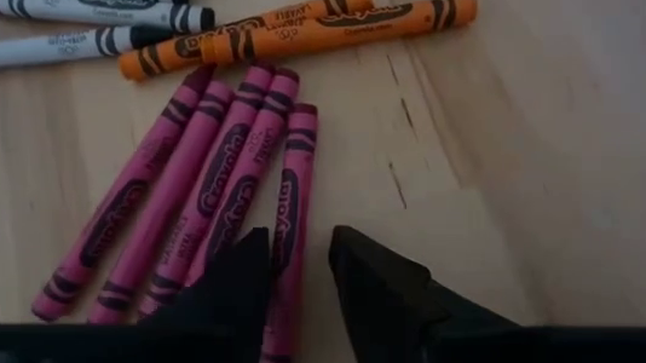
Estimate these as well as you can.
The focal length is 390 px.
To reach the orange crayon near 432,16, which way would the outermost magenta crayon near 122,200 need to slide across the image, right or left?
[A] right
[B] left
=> A
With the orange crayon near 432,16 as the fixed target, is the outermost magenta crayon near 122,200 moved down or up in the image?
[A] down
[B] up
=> B
